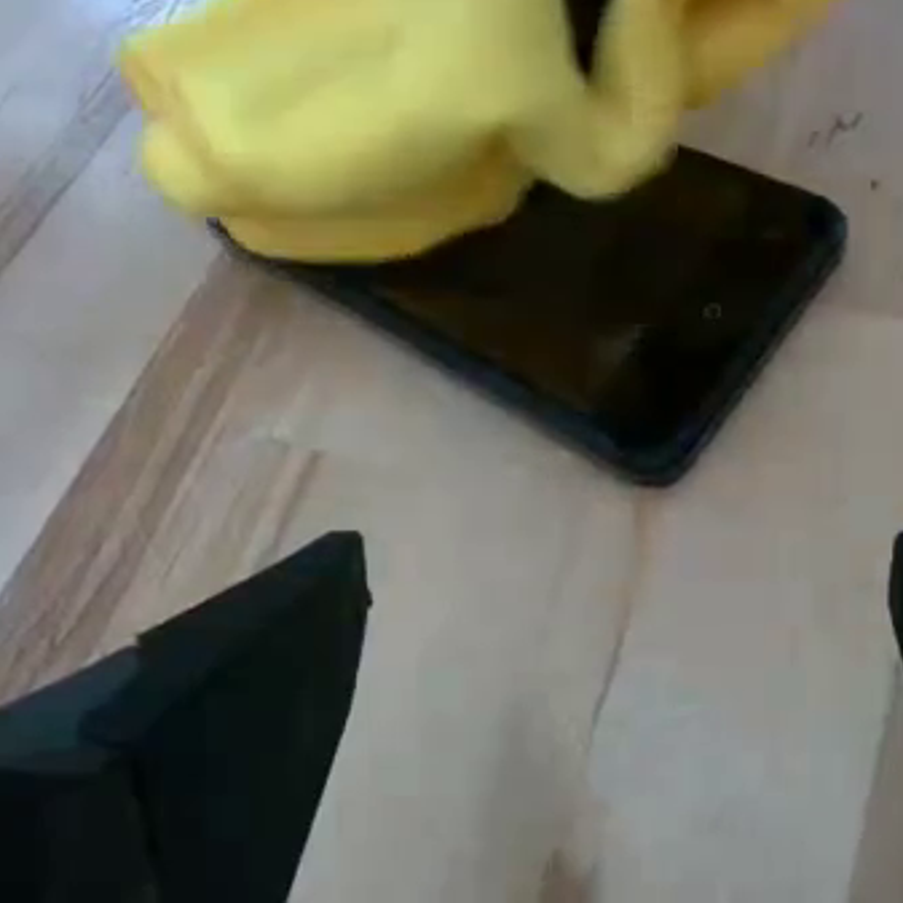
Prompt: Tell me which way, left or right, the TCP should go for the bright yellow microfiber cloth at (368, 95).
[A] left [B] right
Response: A

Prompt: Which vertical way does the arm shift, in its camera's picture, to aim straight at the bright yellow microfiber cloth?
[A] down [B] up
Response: B

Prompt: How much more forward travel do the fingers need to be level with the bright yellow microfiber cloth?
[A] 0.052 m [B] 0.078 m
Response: B

